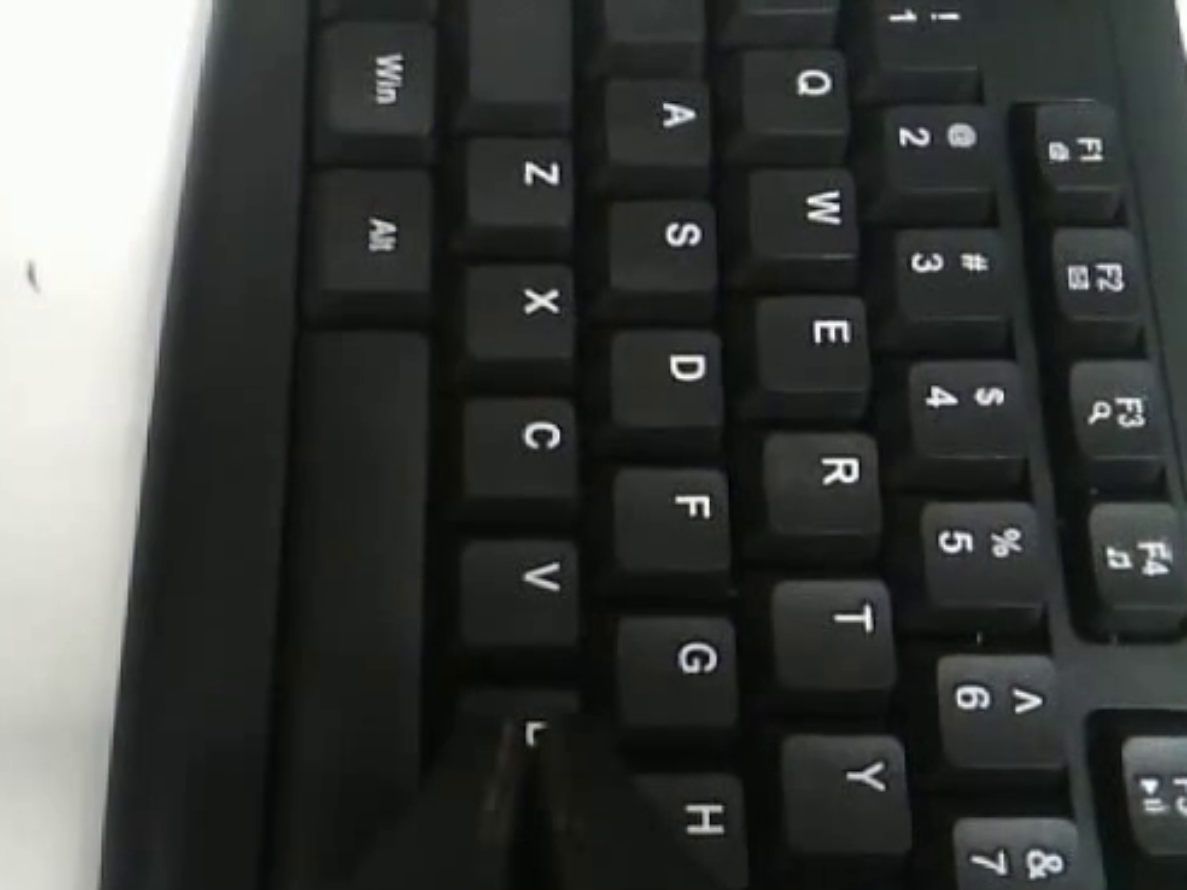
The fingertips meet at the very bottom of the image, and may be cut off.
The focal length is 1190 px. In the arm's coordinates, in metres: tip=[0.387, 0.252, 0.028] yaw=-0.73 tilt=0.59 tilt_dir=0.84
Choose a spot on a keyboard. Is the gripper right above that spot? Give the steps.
Keyboard: at (732, 379)
Going straight down, the gripper lands at: (521, 856)
Gap right in the image: about 0.026 m
Gap up in the image: about 0.061 m
Image right, in the arm's axes = (cos(yaw), sin(yaw)) = (cos(-0.73), sin(-0.73)) = (0.745, -0.667)
Image up, in the arm's axes = (-sin(yaw), cos(yaw)) = (0.667, 0.745)
Move = gap right * image right + gap up * image up = 0.026 * (0.745, -0.667) + 0.061 * (0.667, 0.745) = (0.060, 0.028) m
Goal = tip + move = (0.387, 0.252) + (0.060, 0.028) = (0.447, 0.280) m
Distance to move = sqrt(0.060^2 + 0.028^2) = 0.066 m
Lined up (within 0.02 m)? 0.066 >= 0.02, so no
